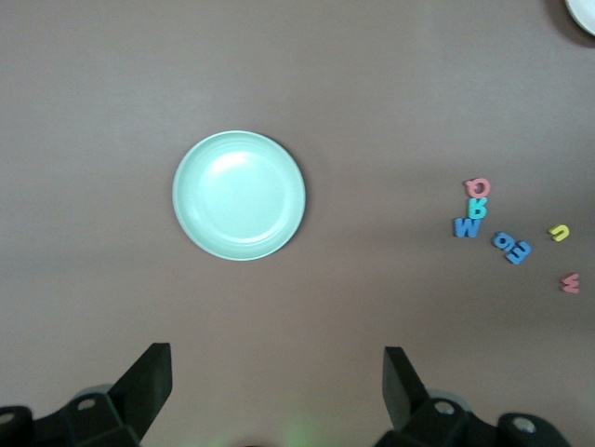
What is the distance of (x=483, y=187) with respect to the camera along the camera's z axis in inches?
22.39

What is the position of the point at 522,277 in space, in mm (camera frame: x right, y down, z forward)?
(375, 84, 605)

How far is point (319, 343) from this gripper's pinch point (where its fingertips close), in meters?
0.491

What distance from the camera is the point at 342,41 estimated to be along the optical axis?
20.59 inches

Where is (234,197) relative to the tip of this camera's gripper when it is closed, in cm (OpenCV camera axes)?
(-9.3, -10.9, 40.6)

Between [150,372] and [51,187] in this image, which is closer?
[150,372]

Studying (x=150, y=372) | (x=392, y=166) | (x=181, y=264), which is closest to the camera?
(x=150, y=372)

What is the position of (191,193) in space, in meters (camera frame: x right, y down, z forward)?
(-0.169, -0.053, 0.563)

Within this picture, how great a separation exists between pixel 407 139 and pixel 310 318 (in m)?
0.336

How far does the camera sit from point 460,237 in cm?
58.9

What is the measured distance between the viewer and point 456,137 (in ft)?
1.818

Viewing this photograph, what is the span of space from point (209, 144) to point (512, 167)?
0.473 m

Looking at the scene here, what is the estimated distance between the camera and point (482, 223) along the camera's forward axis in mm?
585

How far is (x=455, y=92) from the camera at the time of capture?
1.769ft

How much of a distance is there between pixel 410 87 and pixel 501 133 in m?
0.161

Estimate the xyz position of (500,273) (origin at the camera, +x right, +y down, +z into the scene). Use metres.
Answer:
(0.338, 0.077, 0.604)

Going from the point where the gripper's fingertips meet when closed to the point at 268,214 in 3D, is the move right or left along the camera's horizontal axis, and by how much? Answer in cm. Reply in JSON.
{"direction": "left", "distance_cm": 4.1}

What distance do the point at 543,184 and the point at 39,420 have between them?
67.0 cm

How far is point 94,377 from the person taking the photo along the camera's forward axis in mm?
651

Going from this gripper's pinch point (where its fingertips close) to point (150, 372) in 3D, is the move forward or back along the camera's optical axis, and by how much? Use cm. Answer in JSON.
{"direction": "back", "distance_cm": 3.6}

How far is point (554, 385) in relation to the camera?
0.650 metres

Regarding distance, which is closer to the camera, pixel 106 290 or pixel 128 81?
pixel 128 81

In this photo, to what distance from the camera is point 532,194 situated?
57.4 cm

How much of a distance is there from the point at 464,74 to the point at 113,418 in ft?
1.957

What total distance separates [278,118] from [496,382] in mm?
602

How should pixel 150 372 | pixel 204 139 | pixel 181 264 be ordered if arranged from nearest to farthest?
pixel 150 372
pixel 204 139
pixel 181 264
